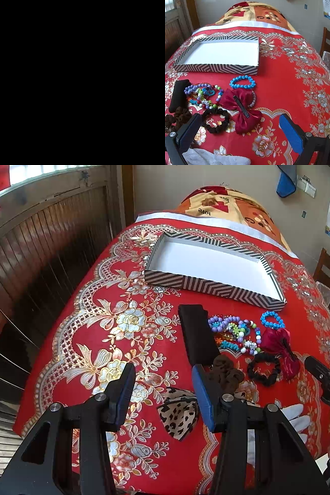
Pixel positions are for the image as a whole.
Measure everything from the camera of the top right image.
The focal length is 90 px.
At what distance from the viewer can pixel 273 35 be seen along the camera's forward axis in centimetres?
44.6

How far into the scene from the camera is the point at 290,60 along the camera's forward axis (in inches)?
13.51

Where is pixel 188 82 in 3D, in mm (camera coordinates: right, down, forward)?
(-180, -3, 241)

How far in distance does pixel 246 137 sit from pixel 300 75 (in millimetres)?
263

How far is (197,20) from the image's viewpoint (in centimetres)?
67.6

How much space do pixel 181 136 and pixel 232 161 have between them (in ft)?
0.426

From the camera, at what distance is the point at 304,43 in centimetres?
42.3

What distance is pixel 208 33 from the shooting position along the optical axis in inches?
18.41

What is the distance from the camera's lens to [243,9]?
577 mm

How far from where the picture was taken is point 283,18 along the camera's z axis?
0.549m

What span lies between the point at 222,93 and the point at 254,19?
0.518 metres

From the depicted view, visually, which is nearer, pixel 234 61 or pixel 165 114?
pixel 165 114

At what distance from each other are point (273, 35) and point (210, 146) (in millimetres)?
534

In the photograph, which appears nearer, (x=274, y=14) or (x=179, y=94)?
(x=179, y=94)

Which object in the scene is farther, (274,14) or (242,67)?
(274,14)

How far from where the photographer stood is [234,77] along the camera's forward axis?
0.276 meters

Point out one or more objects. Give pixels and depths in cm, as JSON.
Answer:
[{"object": "empty striped cardboard box", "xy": [215, 69], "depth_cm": 27.6}, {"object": "maroon satin bow clip", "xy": [241, 106], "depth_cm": 18.9}]

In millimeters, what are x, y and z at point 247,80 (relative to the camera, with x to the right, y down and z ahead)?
(0, -5, 266)
